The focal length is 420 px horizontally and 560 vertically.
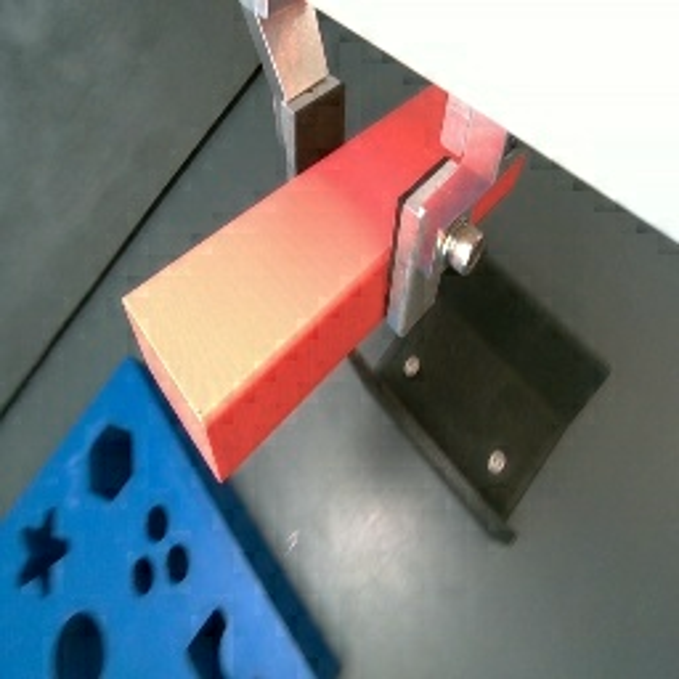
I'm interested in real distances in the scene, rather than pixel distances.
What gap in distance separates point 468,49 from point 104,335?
0.403 m

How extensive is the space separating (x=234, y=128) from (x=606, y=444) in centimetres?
37.6

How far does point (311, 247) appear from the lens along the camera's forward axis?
0.416ft

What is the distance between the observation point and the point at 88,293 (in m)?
0.410

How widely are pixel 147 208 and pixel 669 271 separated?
1.436 ft

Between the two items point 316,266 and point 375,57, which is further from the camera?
point 375,57

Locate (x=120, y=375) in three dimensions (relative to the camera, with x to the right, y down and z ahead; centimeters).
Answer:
(-16.3, 1.9, 31.9)

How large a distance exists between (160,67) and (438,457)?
1.169 ft

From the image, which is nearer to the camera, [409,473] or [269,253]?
[269,253]

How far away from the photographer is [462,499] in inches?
10.93

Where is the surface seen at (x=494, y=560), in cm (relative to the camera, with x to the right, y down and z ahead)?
(10.9, 10.9, 27.5)

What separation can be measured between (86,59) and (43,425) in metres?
0.253

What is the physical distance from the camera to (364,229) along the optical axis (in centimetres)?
13.2

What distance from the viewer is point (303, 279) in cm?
12.0

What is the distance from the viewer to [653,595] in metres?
0.250

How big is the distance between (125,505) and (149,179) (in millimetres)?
234

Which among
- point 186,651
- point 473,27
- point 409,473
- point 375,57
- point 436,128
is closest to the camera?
point 473,27

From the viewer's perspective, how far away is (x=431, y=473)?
11.69 inches

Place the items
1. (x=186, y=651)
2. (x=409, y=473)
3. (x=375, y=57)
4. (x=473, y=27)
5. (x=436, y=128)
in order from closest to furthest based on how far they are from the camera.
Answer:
(x=473, y=27) → (x=436, y=128) → (x=186, y=651) → (x=409, y=473) → (x=375, y=57)

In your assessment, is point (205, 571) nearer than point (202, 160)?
Yes

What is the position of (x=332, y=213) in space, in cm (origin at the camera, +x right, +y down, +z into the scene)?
(0.0, -3.2, 13.5)

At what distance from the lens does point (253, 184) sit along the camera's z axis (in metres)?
0.391

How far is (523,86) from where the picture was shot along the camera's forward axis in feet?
0.222
